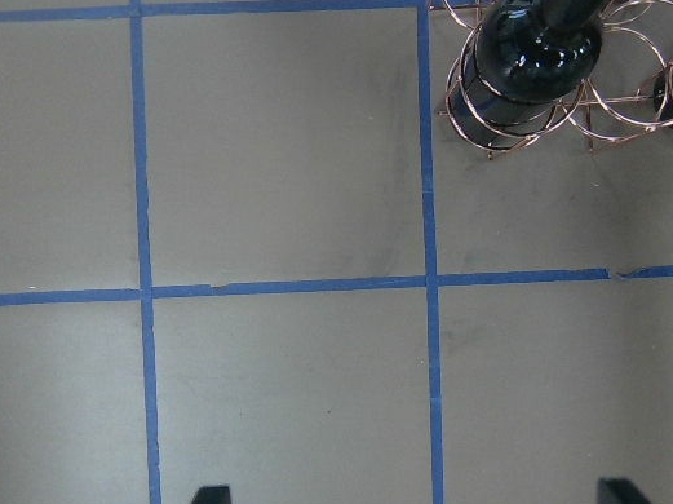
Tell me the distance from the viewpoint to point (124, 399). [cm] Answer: Estimated at 51.9 centimetres.
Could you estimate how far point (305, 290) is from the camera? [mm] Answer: Close to 513 millimetres.
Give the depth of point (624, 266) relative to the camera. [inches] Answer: Somewhere near 19.8 inches.
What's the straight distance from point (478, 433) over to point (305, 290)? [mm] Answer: Around 195 millimetres, point to point.
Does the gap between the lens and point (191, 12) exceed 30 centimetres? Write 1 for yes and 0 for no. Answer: 1
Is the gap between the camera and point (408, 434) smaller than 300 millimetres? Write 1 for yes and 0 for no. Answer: 0
